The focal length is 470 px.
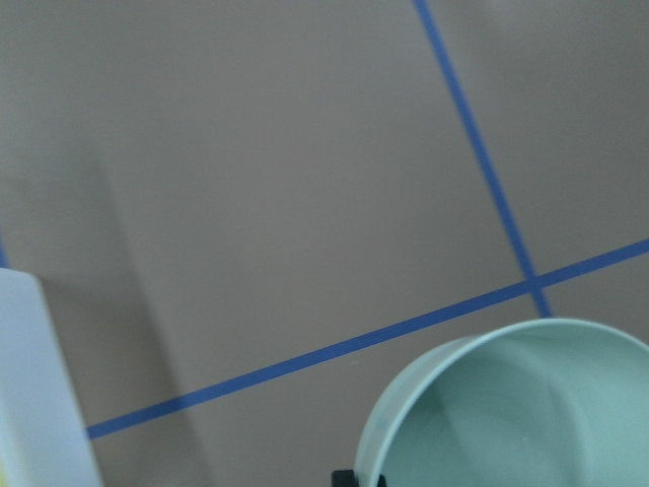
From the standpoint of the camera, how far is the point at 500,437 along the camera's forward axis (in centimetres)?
21.1

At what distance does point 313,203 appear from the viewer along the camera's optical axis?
0.383 m

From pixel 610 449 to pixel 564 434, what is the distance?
18mm

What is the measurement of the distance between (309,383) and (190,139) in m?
0.219

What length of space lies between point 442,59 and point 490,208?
130mm

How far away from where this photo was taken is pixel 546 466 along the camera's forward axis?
0.206 m

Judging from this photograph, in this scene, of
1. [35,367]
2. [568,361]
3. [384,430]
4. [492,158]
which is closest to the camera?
[384,430]

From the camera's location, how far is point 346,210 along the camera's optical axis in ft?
1.254

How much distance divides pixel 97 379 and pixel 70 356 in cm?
2.9

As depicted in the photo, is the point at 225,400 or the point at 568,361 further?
the point at 225,400

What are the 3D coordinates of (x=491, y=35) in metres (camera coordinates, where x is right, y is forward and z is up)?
(0.139, 0.393, 0.176)

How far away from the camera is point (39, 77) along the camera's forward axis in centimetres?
39.0

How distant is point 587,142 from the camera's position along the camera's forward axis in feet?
1.267

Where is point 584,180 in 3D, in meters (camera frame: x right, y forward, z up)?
(0.211, 0.384, 0.054)

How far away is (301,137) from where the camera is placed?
0.387 m

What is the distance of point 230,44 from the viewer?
0.393m

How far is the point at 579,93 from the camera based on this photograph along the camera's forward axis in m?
0.389

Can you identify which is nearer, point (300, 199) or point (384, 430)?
point (384, 430)

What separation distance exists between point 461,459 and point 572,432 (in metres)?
0.049

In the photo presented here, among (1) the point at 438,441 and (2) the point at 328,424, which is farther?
(2) the point at 328,424

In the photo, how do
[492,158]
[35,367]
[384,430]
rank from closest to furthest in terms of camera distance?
[384,430] < [35,367] < [492,158]

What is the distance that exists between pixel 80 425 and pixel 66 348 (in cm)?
6.1

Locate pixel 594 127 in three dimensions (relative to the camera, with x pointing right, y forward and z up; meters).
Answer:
(0.222, 0.387, 0.098)
